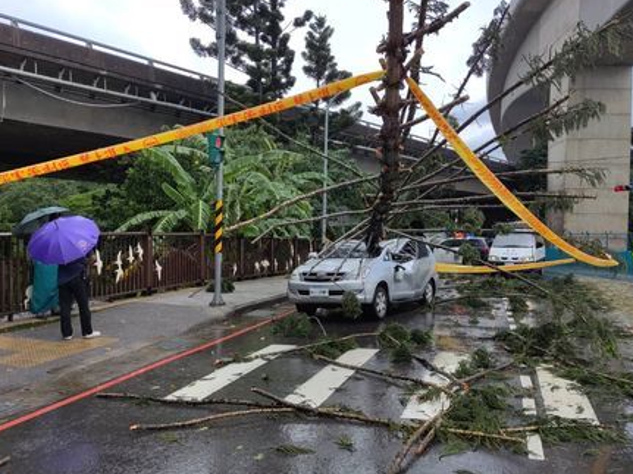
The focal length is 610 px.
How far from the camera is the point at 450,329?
34.9 feet

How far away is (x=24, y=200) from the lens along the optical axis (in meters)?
44.7

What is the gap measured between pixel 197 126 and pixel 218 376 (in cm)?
293

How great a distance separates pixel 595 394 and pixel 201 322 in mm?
7023

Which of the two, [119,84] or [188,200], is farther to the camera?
[119,84]

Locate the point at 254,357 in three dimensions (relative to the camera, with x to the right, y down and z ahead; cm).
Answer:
(-83, 163, 827)

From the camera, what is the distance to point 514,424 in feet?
17.3

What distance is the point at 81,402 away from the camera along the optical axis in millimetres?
6233

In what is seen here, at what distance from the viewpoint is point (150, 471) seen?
4473 millimetres

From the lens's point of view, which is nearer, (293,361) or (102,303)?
(293,361)

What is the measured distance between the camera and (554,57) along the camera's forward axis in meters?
7.16

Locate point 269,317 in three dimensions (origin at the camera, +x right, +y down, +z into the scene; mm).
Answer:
(-945, 1634, 12322)

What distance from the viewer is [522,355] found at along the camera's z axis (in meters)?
7.79

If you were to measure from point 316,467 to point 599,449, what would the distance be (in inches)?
89.5

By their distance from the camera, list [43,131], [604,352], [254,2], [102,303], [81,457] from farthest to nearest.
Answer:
1. [254,2]
2. [43,131]
3. [102,303]
4. [604,352]
5. [81,457]

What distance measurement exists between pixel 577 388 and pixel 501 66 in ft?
133

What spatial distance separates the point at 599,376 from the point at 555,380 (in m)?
0.47

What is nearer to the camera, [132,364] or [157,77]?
[132,364]

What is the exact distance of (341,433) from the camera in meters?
5.18

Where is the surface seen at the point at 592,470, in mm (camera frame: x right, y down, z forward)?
(2020, 1709, 4379)

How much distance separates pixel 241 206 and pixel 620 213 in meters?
24.9

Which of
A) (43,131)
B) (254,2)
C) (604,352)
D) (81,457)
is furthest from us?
(254,2)

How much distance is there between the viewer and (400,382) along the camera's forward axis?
6.81 metres
